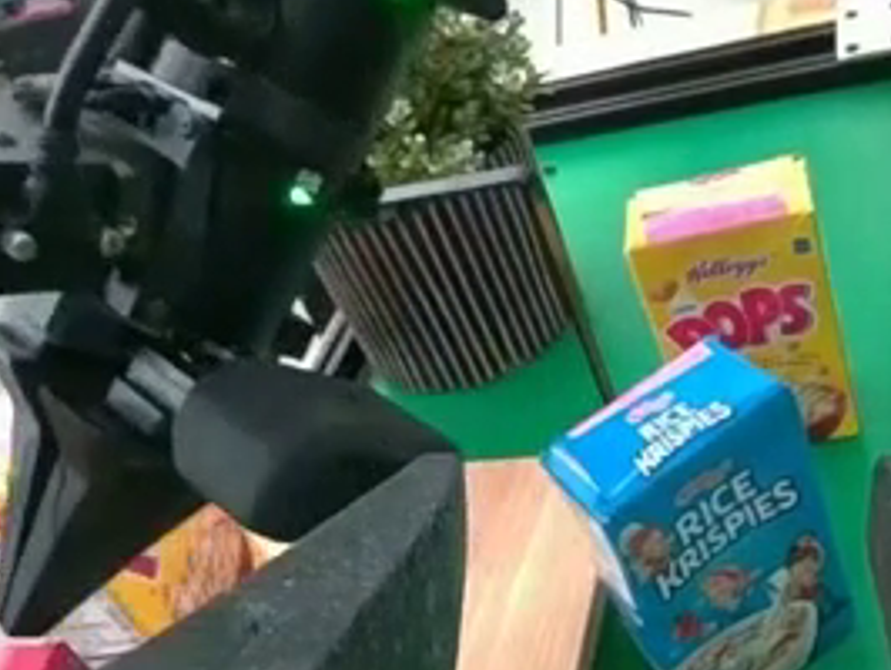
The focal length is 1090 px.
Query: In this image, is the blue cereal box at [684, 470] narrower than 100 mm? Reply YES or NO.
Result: YES
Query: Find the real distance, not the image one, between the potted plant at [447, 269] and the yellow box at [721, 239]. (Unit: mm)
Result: 174
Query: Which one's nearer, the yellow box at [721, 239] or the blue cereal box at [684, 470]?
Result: blue cereal box
